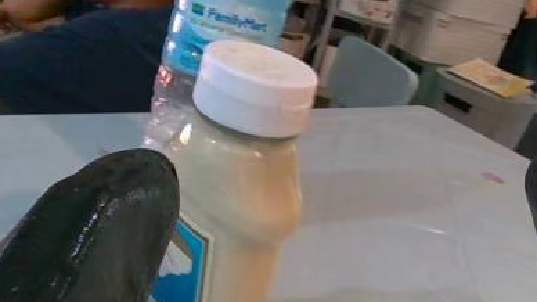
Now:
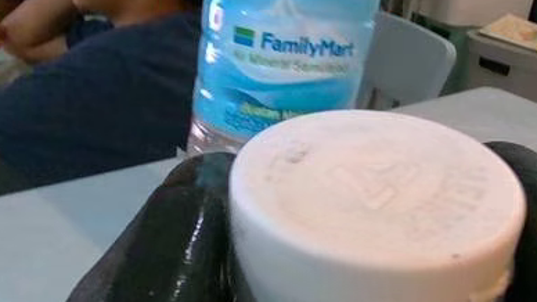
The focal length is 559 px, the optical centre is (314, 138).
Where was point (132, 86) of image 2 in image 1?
[120, 63]
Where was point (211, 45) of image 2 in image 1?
[178, 13]
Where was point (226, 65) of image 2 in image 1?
[185, 27]
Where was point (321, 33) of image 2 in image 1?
[246, 14]
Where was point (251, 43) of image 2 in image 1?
[202, 14]
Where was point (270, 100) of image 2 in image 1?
hidden
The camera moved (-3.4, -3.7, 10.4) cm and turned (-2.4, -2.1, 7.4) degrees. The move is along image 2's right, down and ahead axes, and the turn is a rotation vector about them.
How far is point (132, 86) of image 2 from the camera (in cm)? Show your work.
Match in image 1: (120, 63)
Lens distortion: small
With the camera's turn undone = (120, 63) rotated by (2.4, 2.1, -7.4) degrees = (132, 64)
Disparity in y = 64 − 86 = -22 px
Pixels from centre = 64 − 138 = -74 px
Depth = (focal length × move down − pixels from centre × move ahead) ÷ disparity = (559 × (-3.7) − (-74) × 10.4) ÷ (-22) = (-2068.3 − (-769.6)) ÷ (-22) = -1298.7 ÷ (-22) = 59.0 cm
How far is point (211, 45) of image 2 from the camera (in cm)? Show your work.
Match in image 1: (178, 13)
Lens distortion: small
With the camera's turn undone = (178, 13) rotated by (2.4, 2.1, -7.4) degrees = (182, 7)
Disparity in y = 7 − 45 = -38 px
Pixels from centre = 7 − 138 = -131 px
Depth = (focal length × move down − pixels from centre × move ahead) ÷ disparity = (559 × (-3.7) − (-131) × 10.4) ÷ (-38) = (-2068.3 − (-1362.4)) ÷ (-38) = -705.9 ÷ (-38) = 18.6 cm
